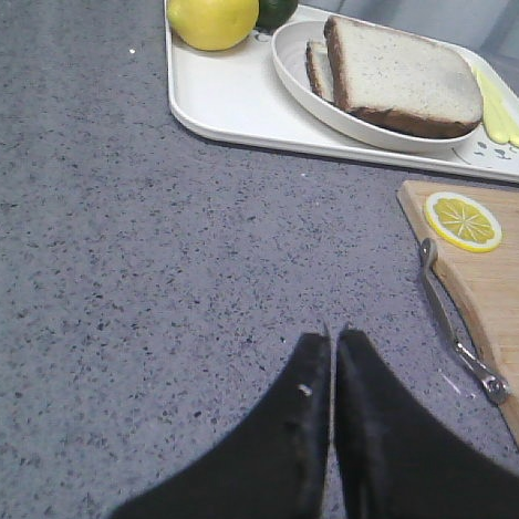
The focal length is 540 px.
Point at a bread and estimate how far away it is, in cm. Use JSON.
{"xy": [403, 82], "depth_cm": 44.8}
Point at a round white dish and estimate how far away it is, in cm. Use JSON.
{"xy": [290, 39], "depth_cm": 50.9}
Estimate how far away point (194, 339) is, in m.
0.263
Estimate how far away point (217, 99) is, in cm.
42.3
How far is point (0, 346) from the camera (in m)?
0.231
